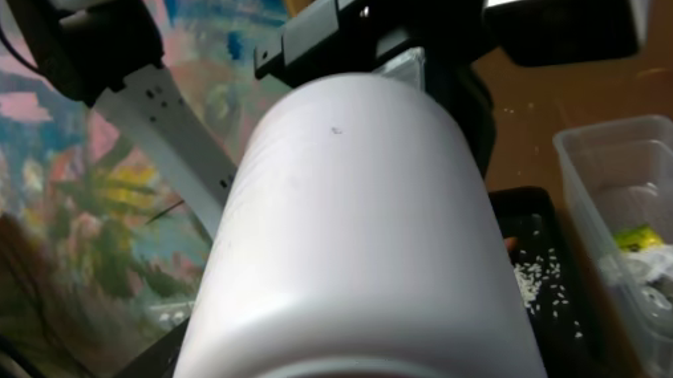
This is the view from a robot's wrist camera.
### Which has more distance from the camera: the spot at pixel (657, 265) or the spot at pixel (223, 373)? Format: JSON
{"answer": "spot at pixel (657, 265)"}

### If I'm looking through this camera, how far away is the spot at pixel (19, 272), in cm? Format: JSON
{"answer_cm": 139.5}

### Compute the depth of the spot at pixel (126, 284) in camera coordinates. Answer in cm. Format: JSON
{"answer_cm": 140.7}

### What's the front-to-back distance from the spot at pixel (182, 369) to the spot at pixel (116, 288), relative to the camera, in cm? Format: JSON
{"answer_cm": 135.4}

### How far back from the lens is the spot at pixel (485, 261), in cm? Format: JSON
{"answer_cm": 7.4}

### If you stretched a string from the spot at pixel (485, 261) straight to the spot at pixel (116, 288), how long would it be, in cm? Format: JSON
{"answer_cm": 157.3}

